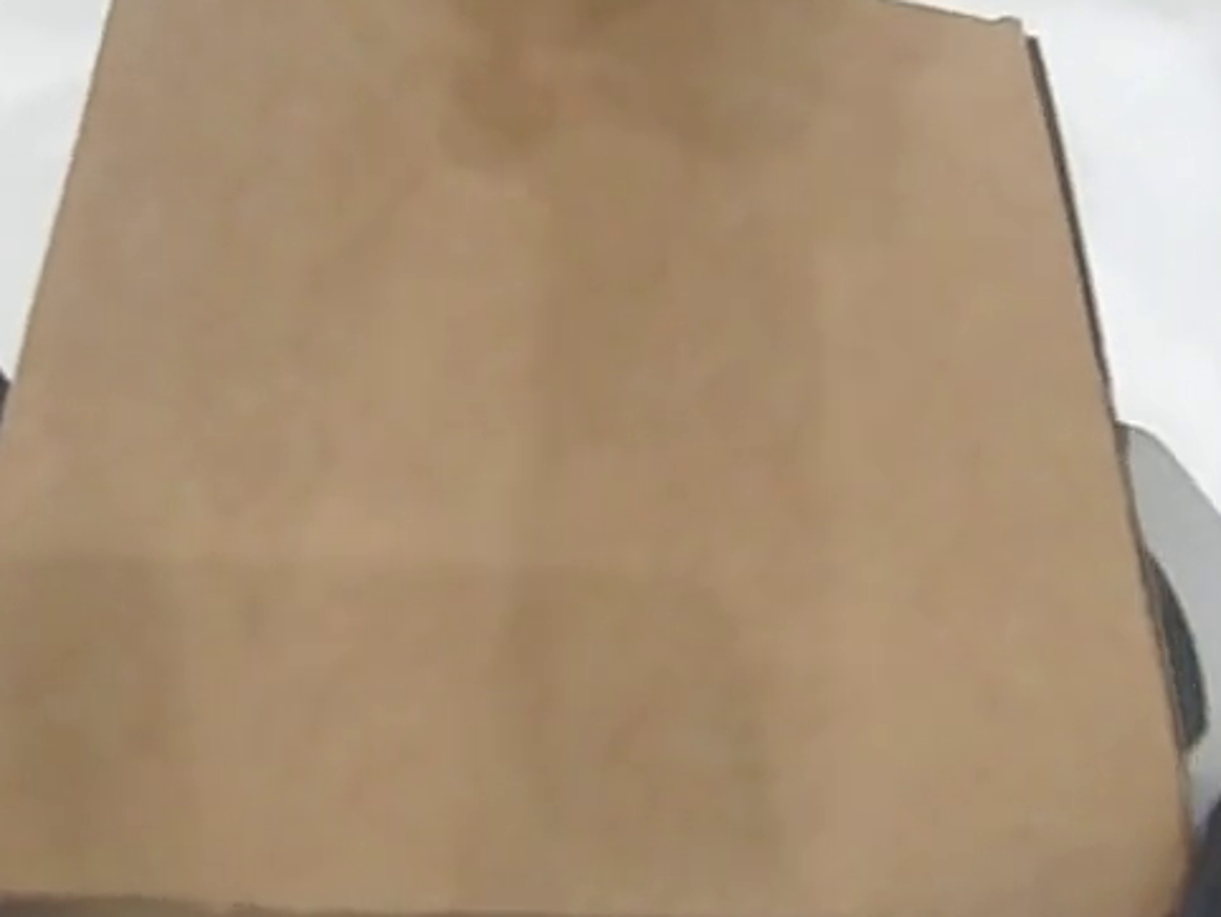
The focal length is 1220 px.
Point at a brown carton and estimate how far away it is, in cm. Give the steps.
Pixel: (553, 502)
Opposite edges: (9, 409), (1136, 560)
Apparent size = sqrt((1136 - 9)**2 + (560 - 409)**2) = 1137 px
Real size ~ 8.2 cm
Depth = focal length * real size / apparent size = 1220 * 8.2 / 1137 = 8.8 cm
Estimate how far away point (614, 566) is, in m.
0.083
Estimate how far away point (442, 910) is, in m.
0.072
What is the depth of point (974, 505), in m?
0.089
